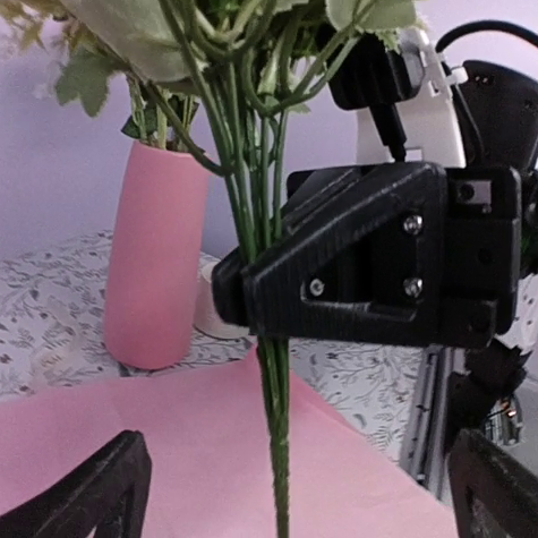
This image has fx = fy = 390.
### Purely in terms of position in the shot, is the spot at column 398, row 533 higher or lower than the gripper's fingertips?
lower

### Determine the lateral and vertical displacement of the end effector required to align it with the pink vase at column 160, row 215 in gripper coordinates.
left: 144mm, down: 34mm

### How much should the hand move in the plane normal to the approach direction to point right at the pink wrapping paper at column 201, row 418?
left: 113mm, down: 252mm

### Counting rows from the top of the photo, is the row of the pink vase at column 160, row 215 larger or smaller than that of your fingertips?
smaller

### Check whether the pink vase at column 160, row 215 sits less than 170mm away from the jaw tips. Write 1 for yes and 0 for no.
0

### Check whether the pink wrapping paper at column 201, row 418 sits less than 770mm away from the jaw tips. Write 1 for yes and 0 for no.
1

